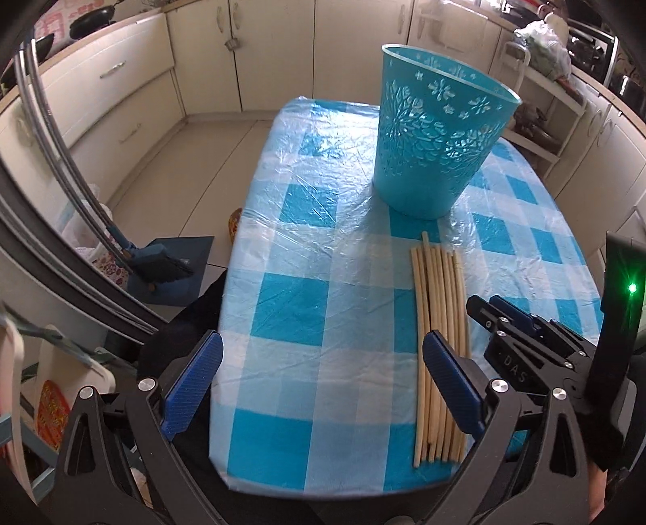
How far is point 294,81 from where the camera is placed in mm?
883

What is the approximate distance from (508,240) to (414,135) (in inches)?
7.33

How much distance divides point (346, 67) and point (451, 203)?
92.9 cm

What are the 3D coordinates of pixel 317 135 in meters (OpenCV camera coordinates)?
(-0.004, -0.177, 0.315)

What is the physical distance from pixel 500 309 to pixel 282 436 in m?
0.204

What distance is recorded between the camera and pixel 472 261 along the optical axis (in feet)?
0.730

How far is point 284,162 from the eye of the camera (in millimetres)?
280

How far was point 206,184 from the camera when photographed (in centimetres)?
86.4

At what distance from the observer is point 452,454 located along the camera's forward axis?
126 millimetres

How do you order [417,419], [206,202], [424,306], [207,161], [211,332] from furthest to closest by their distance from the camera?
1. [207,161]
2. [206,202]
3. [424,306]
4. [417,419]
5. [211,332]

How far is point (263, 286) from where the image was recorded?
0.658ft

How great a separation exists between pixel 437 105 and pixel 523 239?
0.738 ft

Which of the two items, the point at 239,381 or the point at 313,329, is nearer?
the point at 239,381

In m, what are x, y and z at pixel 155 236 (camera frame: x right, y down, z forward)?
(-0.592, -0.094, 0.744)

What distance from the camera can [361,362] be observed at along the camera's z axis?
17.2 centimetres

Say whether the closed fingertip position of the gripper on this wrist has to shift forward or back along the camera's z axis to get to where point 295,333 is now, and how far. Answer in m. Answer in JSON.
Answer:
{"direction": "forward", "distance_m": 0.051}

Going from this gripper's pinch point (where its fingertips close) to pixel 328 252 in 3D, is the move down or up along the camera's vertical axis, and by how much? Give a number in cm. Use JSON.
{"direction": "up", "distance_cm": 4.4}

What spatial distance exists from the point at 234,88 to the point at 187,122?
1.301 ft

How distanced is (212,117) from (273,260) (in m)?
1.300

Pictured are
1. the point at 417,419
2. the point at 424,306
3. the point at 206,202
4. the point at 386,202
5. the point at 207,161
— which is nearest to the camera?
the point at 417,419

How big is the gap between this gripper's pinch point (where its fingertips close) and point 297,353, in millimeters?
56

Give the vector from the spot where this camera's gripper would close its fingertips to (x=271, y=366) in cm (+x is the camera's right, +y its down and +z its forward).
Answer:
(-3.6, 4.0, 3.6)

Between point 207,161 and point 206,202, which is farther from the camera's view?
point 207,161

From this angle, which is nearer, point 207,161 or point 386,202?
point 386,202

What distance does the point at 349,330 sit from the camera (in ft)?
0.608

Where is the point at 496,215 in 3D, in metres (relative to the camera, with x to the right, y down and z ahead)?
(0.228, -0.062, 0.261)

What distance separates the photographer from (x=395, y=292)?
20.4 centimetres
